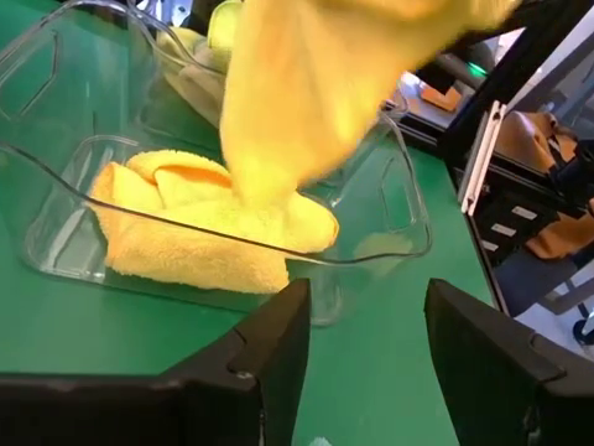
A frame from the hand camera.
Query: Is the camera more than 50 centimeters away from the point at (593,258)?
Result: yes
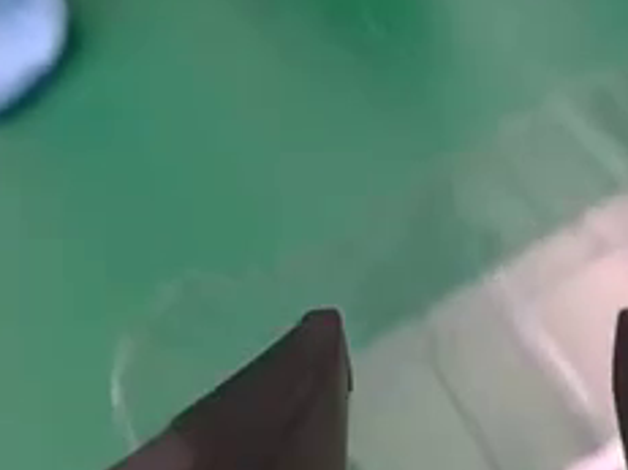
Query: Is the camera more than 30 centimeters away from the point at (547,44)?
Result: yes
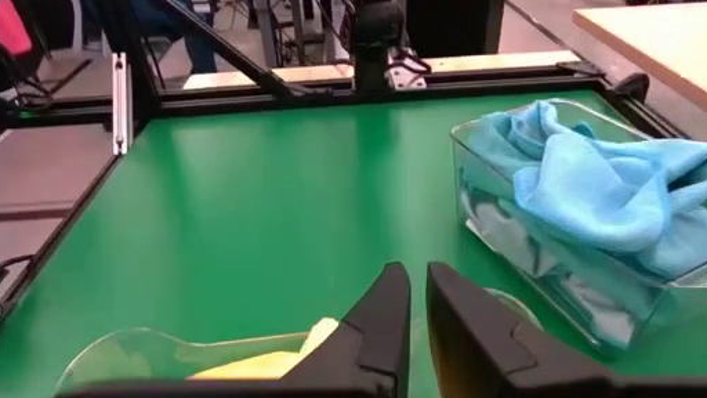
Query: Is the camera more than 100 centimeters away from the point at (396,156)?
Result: no
